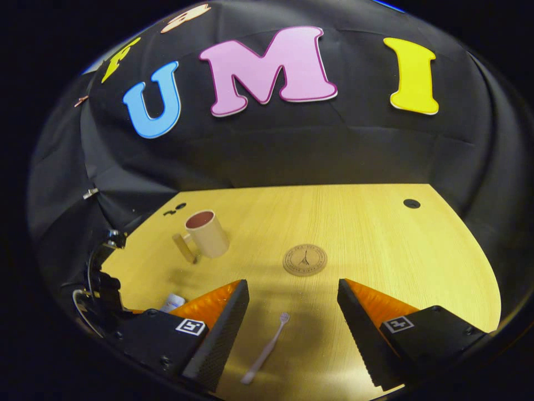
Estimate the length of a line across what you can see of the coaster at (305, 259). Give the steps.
Physical size ~ 8.7 cm
Edges: (282, 260), (326, 260)
Size in pixels = 326 - 282 = 44 px
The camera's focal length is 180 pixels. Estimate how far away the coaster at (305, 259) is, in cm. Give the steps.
Depth = focal length * physical size / size in pixels = 180 * 8.7 / 44 = 35.6 cm
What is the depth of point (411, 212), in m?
0.398
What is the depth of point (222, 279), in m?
0.316
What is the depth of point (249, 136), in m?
0.509
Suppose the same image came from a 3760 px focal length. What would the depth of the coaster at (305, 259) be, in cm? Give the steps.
Depth = focal length * physical size / size in pixels = 3760 * 8.7 / 44 = 743.5 cm
